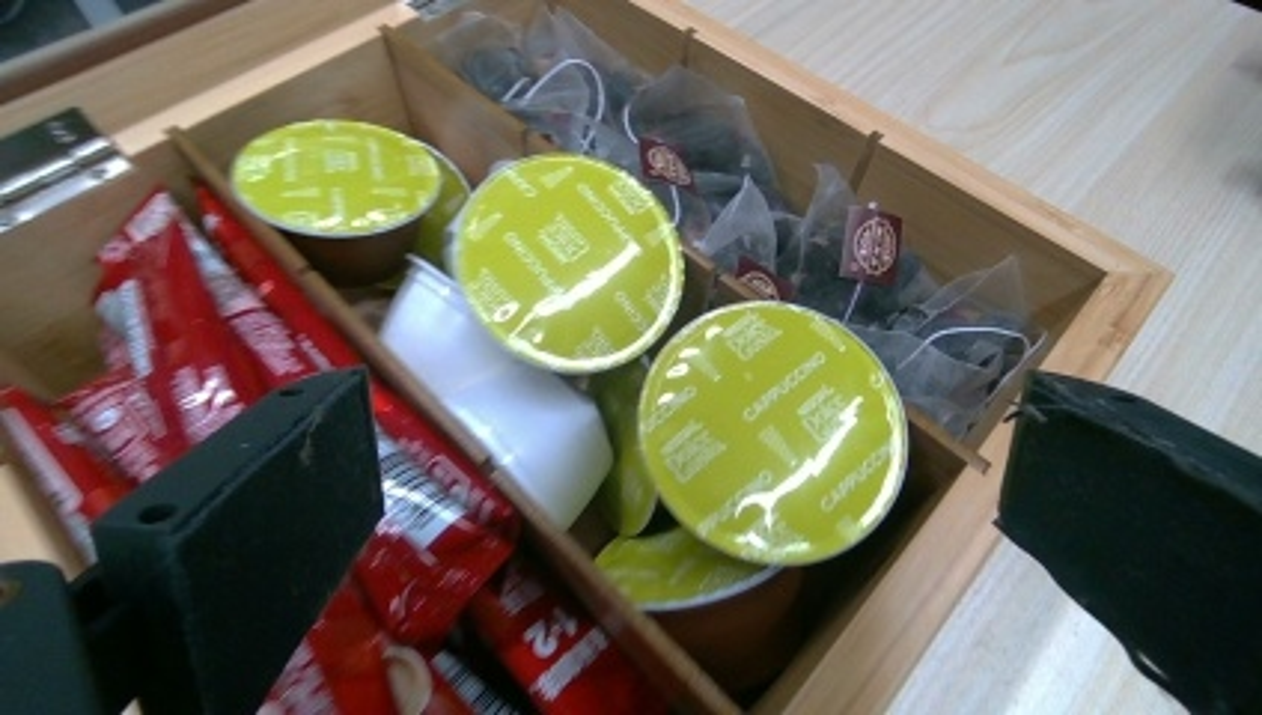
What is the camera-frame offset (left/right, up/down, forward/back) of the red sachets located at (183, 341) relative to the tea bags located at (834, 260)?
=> 6.0 in left, then 1.0 in down, then 2.1 in back
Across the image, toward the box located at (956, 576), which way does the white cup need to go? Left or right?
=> right
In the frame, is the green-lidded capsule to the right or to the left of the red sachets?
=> right
